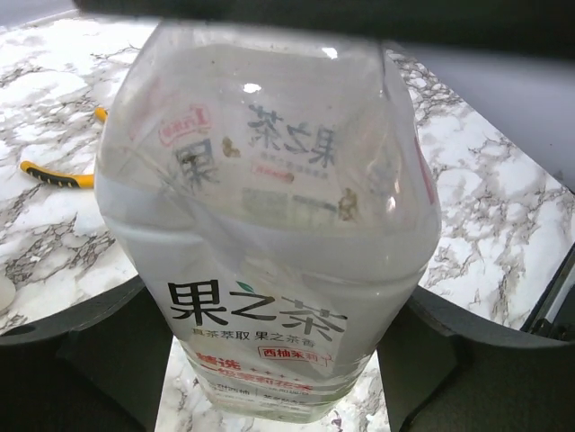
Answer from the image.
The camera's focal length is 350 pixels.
<question>Find how much deeper the surface at [181, 321] is than the surface at [316, 294] in this image. [centimetres] Leave out the unit.</question>
<answer>2.4</answer>
<question>From the camera, how far is the surface at [367, 301], in centimetres? Leave out the unit.</question>
<answer>8.4</answer>
<question>What depth does the camera see the surface at [437, 411] at, in centimetres? Leave out the unit.</question>
<answer>8.2</answer>
<question>Check which of the surface at [206, 298] and the surface at [98, 105] is farther from the camera.</question>
<answer>surface at [98, 105]</answer>
<question>What's the range from the camera to the surface at [47, 207], in centimetres? Leave out the unit.</question>
<answer>36.3</answer>
<question>Roughly how far is the surface at [437, 411] from the surface at [367, 301] in the actual scene, in centimetres? Leave out the unit.</question>
<answer>3.0</answer>
